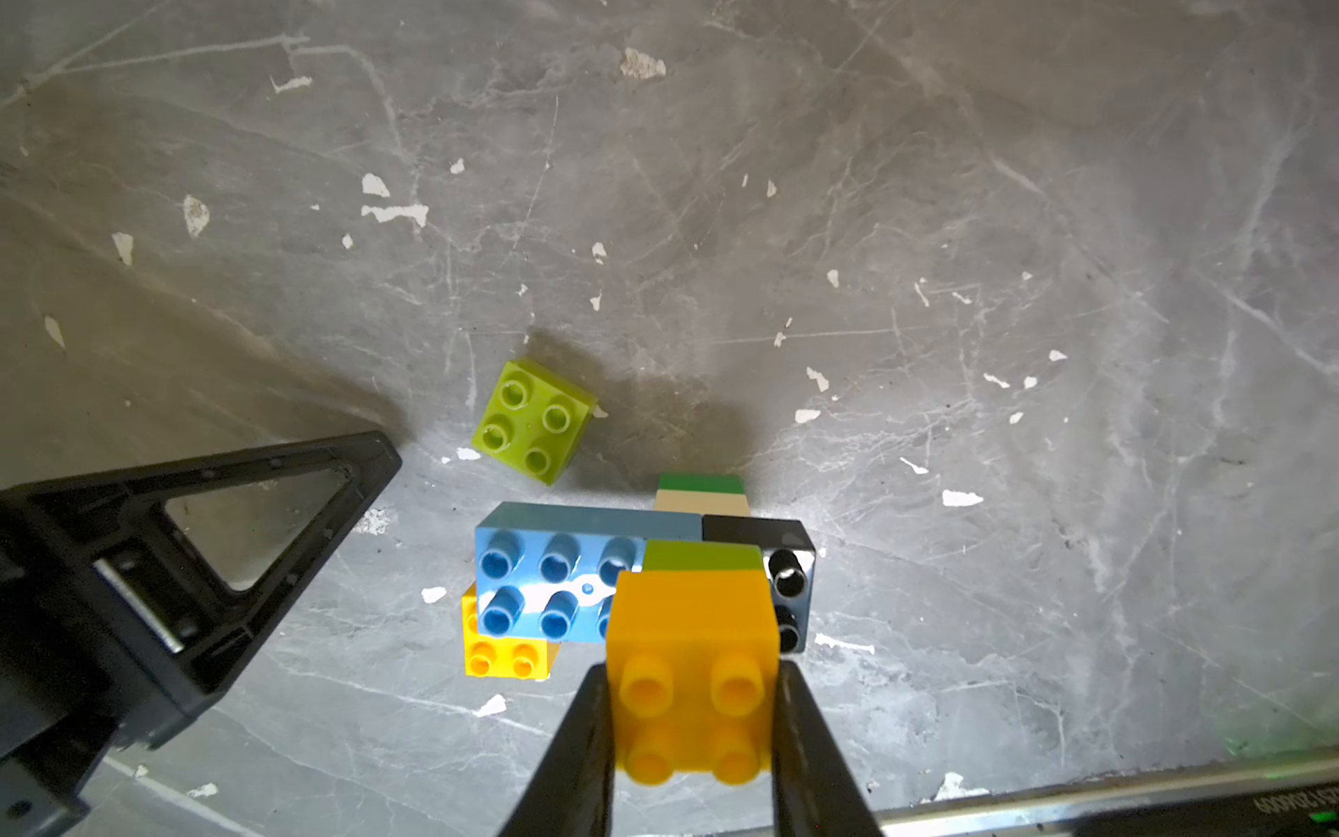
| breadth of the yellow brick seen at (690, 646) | 3.1 centimeters |
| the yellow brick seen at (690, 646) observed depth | 8.6 centimeters |
